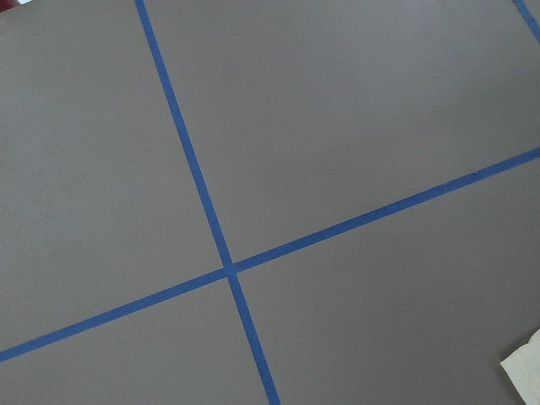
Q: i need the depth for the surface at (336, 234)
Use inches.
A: 15.5 in
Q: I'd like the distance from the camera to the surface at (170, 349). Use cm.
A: 38.1 cm
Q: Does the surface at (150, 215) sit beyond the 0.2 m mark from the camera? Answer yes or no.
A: yes
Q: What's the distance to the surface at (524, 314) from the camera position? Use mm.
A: 366 mm
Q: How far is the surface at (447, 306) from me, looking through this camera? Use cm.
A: 37.2 cm
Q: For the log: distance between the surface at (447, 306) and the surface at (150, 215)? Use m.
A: 0.308 m
